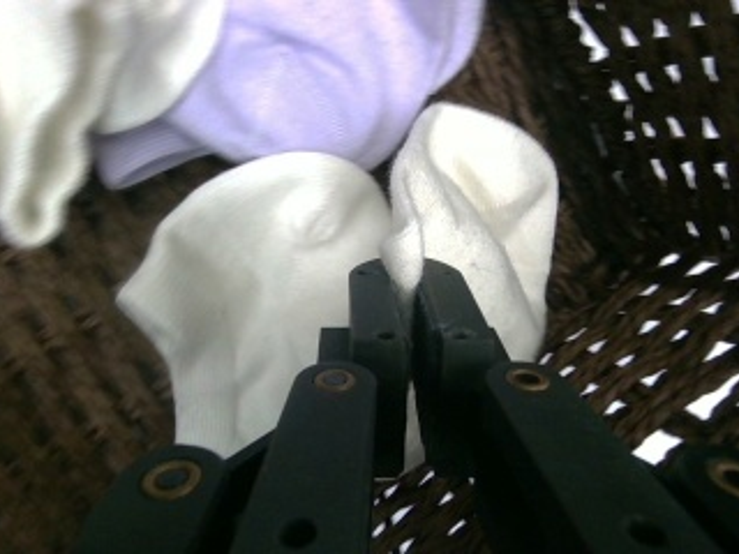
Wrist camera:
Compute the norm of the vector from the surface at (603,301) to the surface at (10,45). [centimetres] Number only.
17.0
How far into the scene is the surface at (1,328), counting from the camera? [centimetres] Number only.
13.3
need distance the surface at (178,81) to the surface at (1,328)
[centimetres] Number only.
8.4
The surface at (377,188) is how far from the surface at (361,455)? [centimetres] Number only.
7.8
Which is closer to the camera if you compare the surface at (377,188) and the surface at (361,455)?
surface at (361,455)
